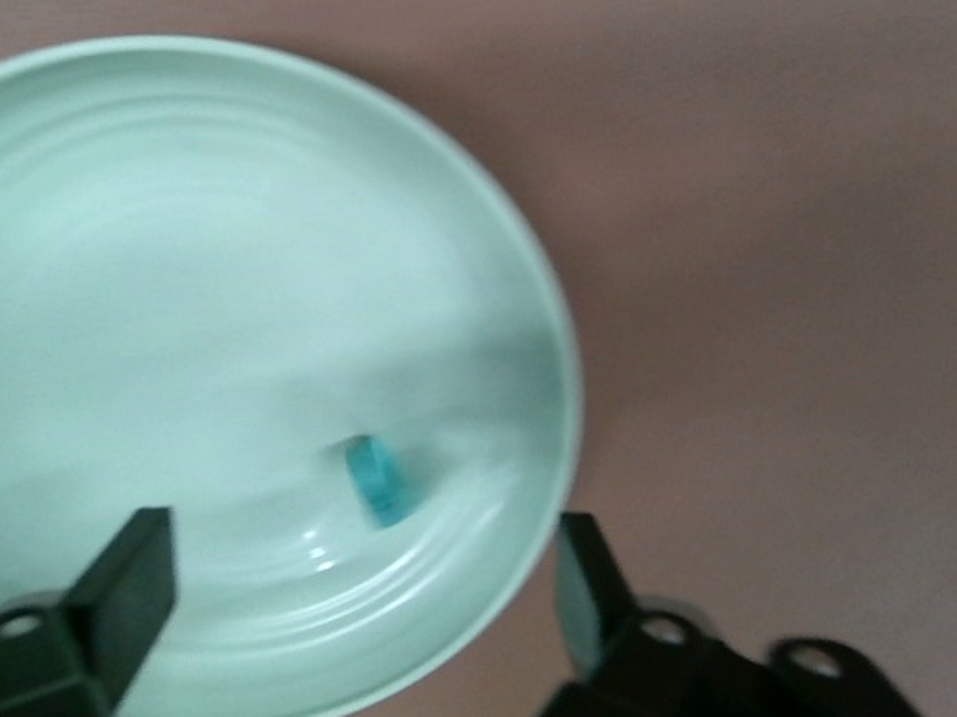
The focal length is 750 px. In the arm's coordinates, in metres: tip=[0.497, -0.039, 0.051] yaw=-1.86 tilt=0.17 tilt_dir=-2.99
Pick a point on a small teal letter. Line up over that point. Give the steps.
Small teal letter: pixel (375, 481)
Where the gripper would land: (366, 423)
Offset right in the image ≈ 0.002 m
Offset up in the image ≈ -0.014 m
Image right, in the arm's axes = (cos(yaw), sin(yaw)) = (cos(-1.86), sin(-1.86)) = (-0.285, -0.958)
Image up, in the arm's axes = (-sin(yaw), cos(yaw)) = (0.958, -0.285)
Move = offset right × image right + offset up × image up = 0.002 × (-0.285, -0.958) + (-0.014) × (0.958, -0.285) = (-0.014, 0.002) m
Target = tip + move = (0.497, -0.039) + (-0.014, 0.002) = (0.483, -0.037) m
Length of the move = √((-0.014)² + 0.002²) = 0.014 m
Lined up already (within 0.02 m)? 0.014 < 0.02, so yes
